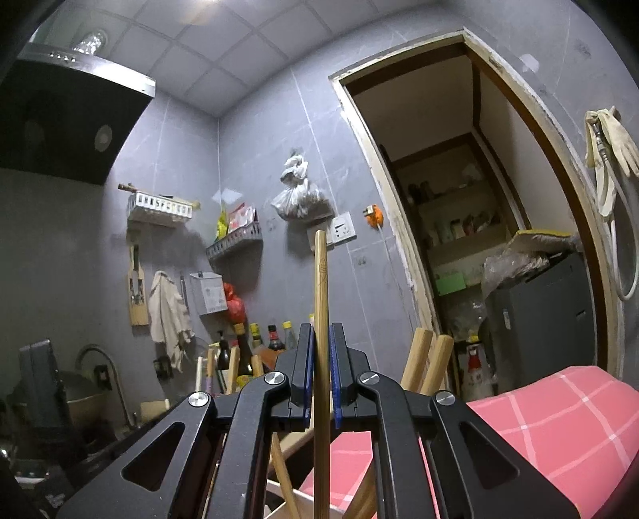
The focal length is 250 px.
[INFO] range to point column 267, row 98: 109cm
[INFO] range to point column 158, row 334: 66cm
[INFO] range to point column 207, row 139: 120cm
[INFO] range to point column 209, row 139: 121cm
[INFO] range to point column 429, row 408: 6cm
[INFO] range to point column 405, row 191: 198cm
